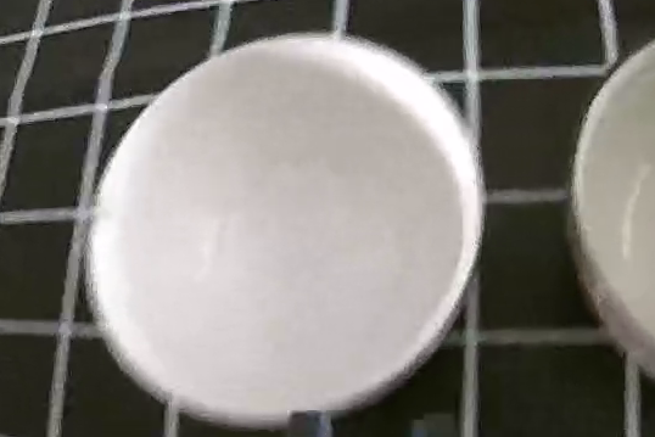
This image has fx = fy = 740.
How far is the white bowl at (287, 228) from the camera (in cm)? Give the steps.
Real size ≈ 11.5 cm
Edges: (222, 424), (348, 38)
Size in pixels = sqrt((348 - 222)^2 + (424 - 38)^2) = 406 px
Distance from the camera = focal length * real size / size in pixels = 740 * 11.5 / 406 = 21.0 cm
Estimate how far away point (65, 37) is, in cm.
32.3
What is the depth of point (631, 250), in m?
0.18
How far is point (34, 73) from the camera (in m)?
0.32
